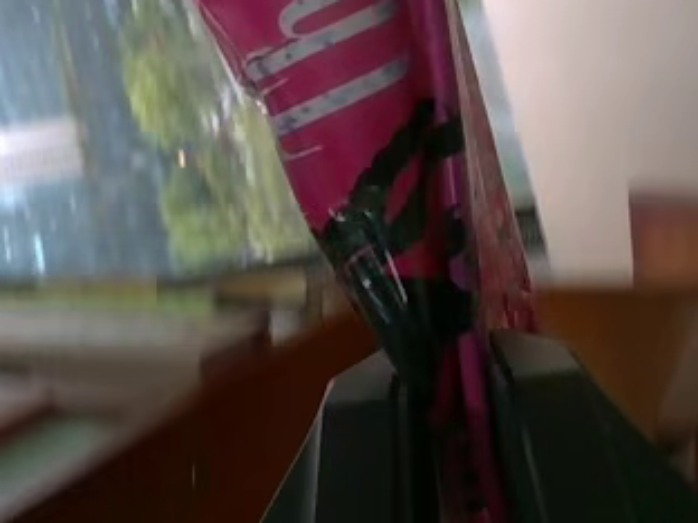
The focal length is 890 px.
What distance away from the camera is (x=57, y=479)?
20.1 centimetres

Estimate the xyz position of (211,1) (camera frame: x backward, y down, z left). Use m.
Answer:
(-0.086, -0.025, 0.013)

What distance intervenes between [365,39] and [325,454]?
39mm

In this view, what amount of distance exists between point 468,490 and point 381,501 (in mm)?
20

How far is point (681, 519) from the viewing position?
0.067 meters

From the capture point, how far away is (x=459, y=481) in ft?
0.288

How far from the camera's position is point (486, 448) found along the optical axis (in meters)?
0.087

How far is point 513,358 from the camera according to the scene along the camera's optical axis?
87mm

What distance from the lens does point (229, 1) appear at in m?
0.085

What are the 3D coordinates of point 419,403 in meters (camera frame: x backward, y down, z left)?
(-0.086, 0.014, -0.007)

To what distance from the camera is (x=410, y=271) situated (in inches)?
3.37

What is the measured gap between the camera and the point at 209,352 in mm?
263

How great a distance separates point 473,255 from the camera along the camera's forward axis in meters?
0.087

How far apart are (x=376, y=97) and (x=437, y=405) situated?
31 millimetres

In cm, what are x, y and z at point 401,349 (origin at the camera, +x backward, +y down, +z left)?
(-8.7, 0.9, -0.5)
